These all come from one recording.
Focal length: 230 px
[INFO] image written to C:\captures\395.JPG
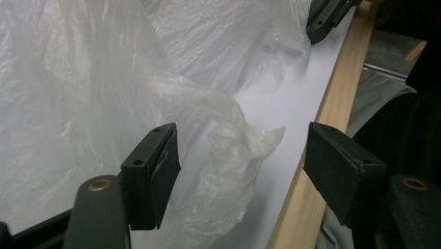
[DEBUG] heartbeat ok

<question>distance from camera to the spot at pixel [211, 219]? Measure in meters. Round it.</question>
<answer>The depth is 0.11 m.</answer>
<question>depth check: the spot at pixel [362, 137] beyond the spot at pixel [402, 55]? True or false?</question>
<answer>False</answer>
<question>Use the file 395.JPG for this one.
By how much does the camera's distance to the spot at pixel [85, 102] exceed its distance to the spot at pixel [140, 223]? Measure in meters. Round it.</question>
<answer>Around 0.10 m deeper.</answer>
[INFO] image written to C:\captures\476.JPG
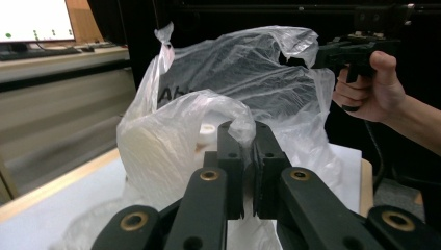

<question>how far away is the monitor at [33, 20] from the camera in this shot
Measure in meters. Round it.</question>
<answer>Around 1.51 m.</answer>
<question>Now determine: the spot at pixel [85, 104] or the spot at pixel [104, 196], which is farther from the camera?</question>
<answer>Looks like the spot at pixel [85, 104].</answer>
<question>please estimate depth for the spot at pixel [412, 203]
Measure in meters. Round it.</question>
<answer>Around 1.32 m.</answer>
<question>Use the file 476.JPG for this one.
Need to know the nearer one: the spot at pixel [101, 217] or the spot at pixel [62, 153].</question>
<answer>The spot at pixel [101, 217], I think.</answer>
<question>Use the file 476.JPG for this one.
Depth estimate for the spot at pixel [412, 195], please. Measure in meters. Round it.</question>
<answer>1.37 m or so.</answer>
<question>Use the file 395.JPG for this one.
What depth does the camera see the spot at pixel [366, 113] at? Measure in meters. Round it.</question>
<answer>0.30 m, roughly.</answer>
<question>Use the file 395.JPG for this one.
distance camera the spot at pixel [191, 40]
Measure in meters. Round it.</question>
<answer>The camera is 0.19 m from the spot at pixel [191, 40].</answer>
